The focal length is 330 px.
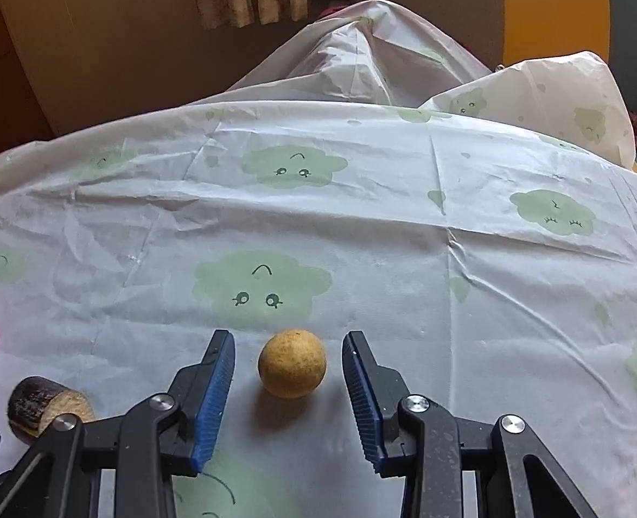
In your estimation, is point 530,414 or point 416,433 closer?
point 416,433

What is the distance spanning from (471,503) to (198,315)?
147 millimetres

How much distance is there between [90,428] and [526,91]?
475mm

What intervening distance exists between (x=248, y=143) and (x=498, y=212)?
0.177 meters

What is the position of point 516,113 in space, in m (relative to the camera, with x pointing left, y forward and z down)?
(-0.245, 0.325, -0.171)

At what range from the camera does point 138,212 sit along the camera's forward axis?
19.2 cm

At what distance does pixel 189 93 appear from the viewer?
3.346 feet

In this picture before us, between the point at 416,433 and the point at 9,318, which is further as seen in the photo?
the point at 9,318

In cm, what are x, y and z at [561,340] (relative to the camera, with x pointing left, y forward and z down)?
(-12.1, 12.9, 4.0)

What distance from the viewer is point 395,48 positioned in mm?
466

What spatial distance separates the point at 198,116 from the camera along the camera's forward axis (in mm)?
254

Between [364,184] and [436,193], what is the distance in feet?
0.147

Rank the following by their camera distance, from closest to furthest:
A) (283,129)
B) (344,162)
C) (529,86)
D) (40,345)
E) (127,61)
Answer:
(40,345) → (344,162) → (283,129) → (529,86) → (127,61)

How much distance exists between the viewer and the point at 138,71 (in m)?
0.962

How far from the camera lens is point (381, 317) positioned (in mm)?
145

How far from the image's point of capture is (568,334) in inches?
5.13

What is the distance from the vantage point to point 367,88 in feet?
1.171

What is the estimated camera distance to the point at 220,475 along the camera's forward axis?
0.104 metres

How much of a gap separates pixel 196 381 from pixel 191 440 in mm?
21

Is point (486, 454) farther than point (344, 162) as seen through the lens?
No

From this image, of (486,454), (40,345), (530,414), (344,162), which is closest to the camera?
(486,454)

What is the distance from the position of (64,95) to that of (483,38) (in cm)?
162.3

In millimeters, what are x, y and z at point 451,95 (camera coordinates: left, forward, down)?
(-176, 369, -206)
